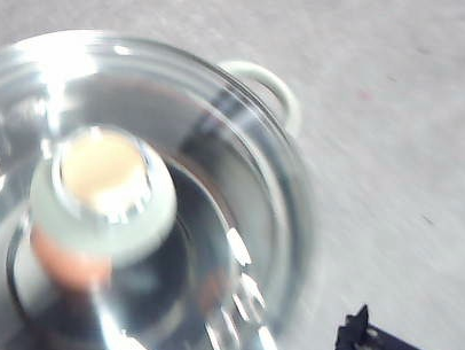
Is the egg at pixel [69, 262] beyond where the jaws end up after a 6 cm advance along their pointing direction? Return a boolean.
true
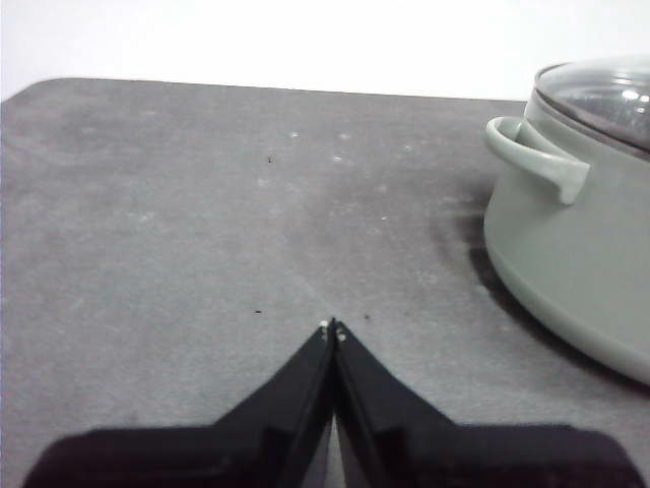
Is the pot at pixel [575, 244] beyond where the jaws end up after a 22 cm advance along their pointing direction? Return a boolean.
false
